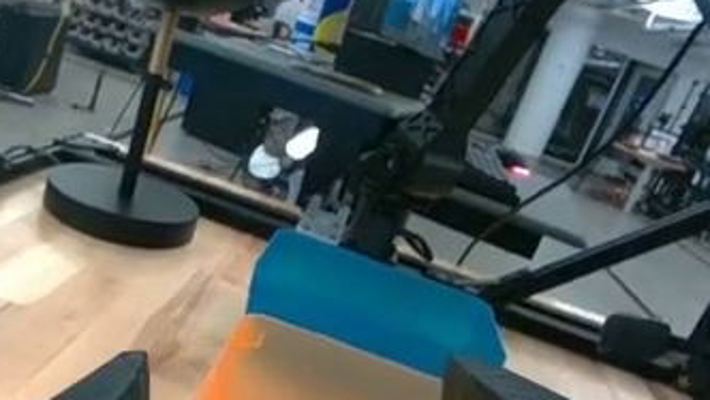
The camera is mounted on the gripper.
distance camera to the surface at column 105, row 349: 17 inches
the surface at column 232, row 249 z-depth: 26 inches
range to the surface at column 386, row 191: 28 inches
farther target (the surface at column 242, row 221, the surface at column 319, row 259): the surface at column 242, row 221
